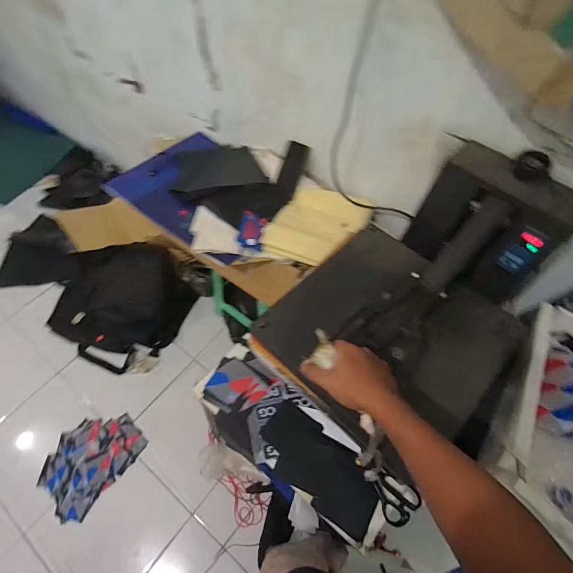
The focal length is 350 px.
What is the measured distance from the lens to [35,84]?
188.1cm

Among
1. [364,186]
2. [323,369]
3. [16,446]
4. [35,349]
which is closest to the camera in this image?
[323,369]

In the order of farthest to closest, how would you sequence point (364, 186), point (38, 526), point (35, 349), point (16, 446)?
point (35, 349) > point (16, 446) > point (38, 526) > point (364, 186)

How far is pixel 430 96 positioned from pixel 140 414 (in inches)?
53.59

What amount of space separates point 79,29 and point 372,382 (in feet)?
5.611

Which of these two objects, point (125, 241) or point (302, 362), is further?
point (125, 241)

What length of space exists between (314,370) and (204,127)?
111.0 centimetres

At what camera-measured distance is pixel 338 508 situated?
66.7cm

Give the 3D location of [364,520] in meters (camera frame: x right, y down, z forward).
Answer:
(0.146, 0.442, 0.646)

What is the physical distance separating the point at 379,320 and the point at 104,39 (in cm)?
149.6

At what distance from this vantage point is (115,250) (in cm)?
158.6

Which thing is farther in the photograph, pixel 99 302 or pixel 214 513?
pixel 99 302

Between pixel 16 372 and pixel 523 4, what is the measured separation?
1.820 metres

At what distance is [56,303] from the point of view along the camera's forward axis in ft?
4.926

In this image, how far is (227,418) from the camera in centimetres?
75.3

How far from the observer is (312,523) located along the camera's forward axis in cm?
76.9

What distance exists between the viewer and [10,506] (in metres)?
1.103

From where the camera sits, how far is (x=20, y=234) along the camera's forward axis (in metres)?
1.796

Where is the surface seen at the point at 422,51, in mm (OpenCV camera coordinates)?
(271, -471, 738)

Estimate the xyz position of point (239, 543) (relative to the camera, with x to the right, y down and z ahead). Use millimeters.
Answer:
(-153, 831, 1087)

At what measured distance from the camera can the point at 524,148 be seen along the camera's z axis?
0.695 meters

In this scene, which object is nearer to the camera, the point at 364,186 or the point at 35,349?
the point at 364,186

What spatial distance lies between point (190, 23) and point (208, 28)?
0.205 feet
